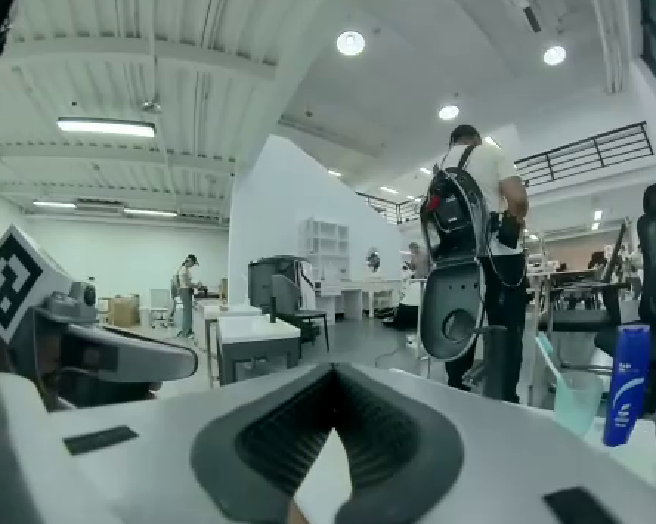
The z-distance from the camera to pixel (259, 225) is 3.01 m.
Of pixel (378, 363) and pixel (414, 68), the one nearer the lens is pixel (378, 363).
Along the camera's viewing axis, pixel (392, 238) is 5.18 m out.
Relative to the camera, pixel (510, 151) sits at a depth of 4.04 m.
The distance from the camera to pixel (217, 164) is 2.84 m.
